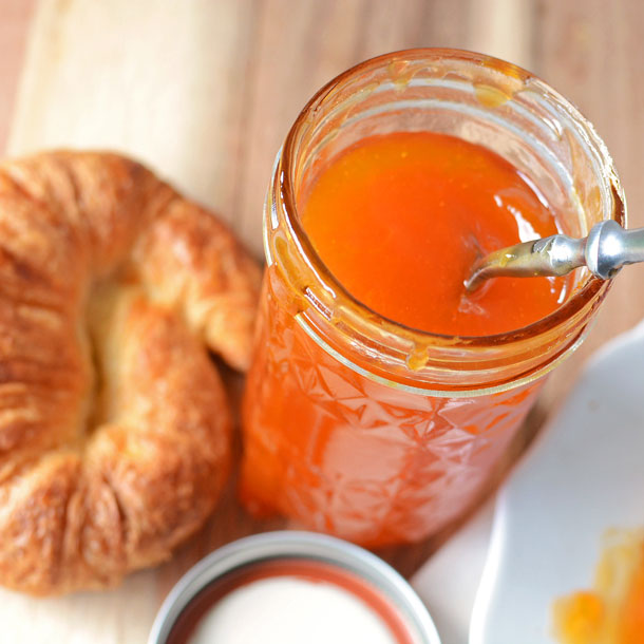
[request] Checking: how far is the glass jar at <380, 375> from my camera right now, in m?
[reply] Approx. 0.31 metres
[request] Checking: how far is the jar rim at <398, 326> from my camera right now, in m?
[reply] Approx. 0.30 metres
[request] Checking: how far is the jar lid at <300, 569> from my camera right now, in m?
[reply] Approx. 0.37 metres
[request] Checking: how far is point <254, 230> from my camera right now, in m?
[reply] Approx. 0.43 metres
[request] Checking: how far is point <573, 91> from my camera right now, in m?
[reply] Approx. 0.45 metres
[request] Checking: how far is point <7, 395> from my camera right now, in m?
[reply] Approx. 0.37 metres
